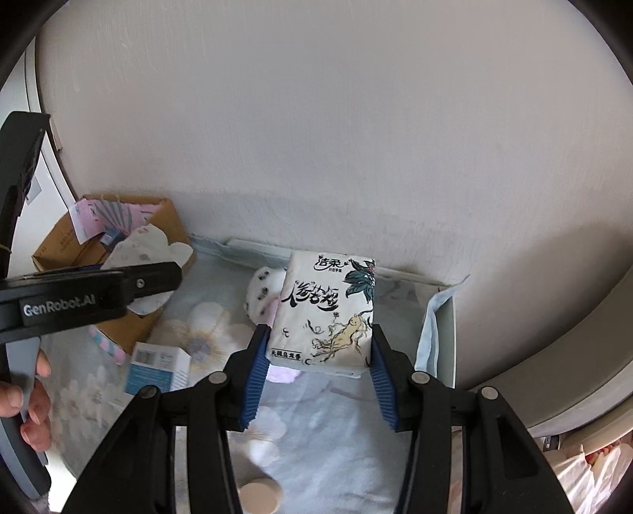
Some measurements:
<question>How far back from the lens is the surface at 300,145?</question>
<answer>The camera sees the surface at 300,145 at a depth of 19.6 cm.</answer>
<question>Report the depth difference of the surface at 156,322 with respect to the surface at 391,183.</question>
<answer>The offset in depth of the surface at 156,322 relative to the surface at 391,183 is 7.1 cm.</answer>
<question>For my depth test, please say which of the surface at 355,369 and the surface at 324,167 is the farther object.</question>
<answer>In terms of distance to the camera, between the surface at 355,369 and the surface at 324,167 the larger belongs to the surface at 324,167.</answer>
